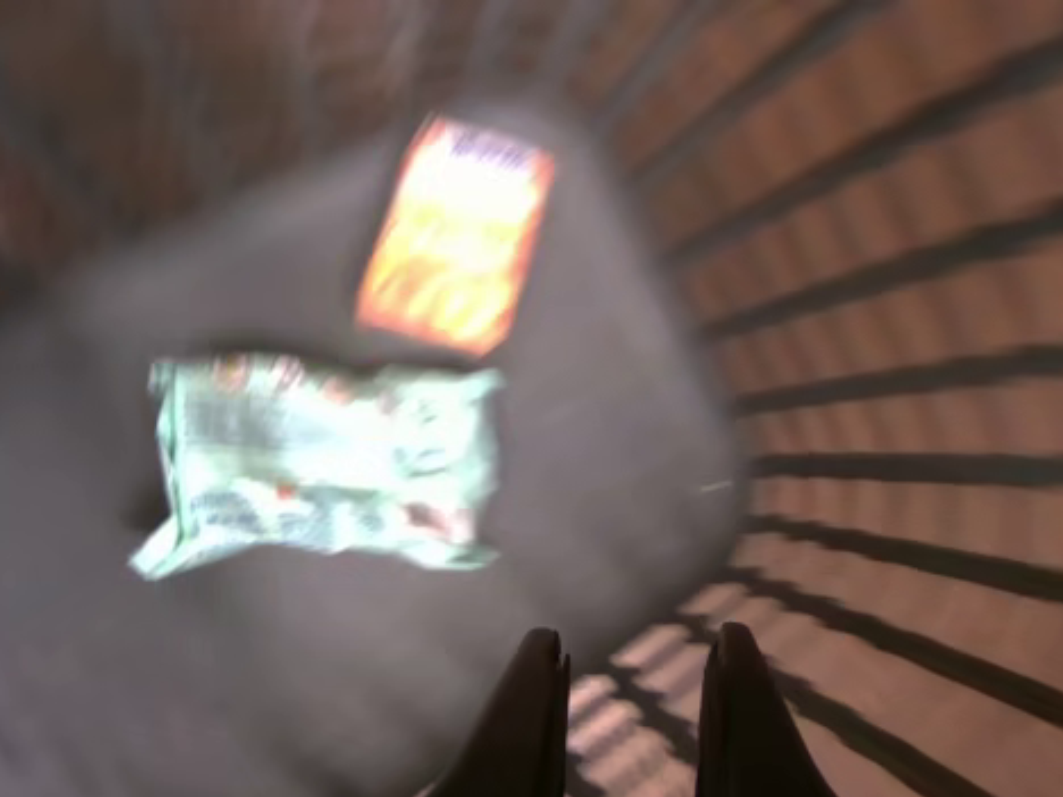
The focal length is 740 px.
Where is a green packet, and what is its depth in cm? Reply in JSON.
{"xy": [325, 462], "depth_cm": 27.6}
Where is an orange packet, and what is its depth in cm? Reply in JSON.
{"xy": [466, 207], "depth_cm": 29.5}
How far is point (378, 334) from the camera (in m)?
0.303
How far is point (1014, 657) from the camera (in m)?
0.204
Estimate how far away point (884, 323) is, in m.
0.227
